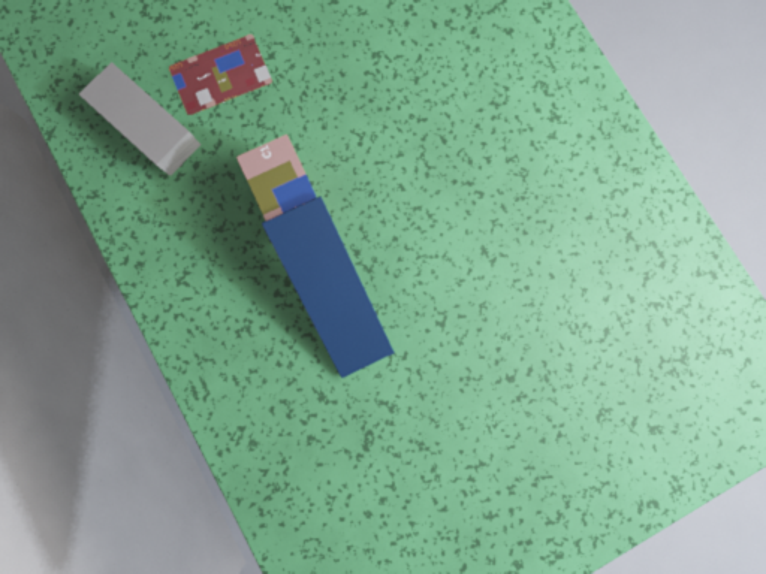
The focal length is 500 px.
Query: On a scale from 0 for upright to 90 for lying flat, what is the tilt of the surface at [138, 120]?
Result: 90 deg.
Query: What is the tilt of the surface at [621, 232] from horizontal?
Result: 0 deg.
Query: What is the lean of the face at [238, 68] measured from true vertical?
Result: 90 deg.
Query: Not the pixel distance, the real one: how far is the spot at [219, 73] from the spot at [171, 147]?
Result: 94mm.
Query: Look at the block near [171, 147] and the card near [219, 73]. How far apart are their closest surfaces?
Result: 13mm.
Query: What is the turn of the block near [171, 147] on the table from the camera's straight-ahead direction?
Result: 48 deg.
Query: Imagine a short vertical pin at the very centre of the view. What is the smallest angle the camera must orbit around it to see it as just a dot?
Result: 7 deg.
